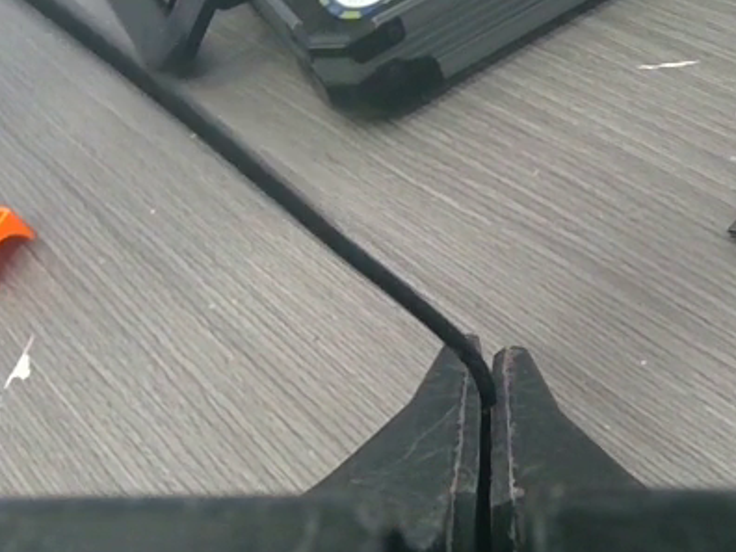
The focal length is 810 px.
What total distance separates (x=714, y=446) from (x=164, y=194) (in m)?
0.259

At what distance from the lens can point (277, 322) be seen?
31.6 cm

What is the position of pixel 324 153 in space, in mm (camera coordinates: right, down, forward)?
(-18, -54, 363)

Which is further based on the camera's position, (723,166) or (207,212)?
(207,212)

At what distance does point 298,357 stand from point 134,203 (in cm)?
12.7

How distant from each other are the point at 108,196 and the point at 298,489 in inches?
7.24

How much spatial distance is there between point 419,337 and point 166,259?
123 mm

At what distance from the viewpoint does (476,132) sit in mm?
342

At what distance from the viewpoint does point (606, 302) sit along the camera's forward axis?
275mm

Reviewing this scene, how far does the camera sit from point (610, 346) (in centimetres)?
26.5

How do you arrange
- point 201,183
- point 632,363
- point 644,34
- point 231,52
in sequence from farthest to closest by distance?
1. point 231,52
2. point 201,183
3. point 644,34
4. point 632,363

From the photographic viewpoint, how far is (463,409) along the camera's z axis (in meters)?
0.107

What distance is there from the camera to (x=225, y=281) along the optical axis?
33.6cm

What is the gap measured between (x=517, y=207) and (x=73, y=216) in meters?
0.204

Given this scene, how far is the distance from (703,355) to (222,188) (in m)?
0.219

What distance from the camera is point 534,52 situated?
0.361m

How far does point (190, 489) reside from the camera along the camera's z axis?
0.286 m

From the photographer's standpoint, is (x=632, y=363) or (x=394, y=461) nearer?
(x=394, y=461)

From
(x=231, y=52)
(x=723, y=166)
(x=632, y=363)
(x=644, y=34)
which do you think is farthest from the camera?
(x=231, y=52)

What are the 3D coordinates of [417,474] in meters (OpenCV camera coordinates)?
(0.005, 0.021, 0.086)

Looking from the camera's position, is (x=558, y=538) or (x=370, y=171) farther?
(x=370, y=171)

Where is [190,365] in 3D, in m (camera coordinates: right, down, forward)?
(-0.065, 0.033, 0.317)

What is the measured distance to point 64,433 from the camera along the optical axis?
317 millimetres
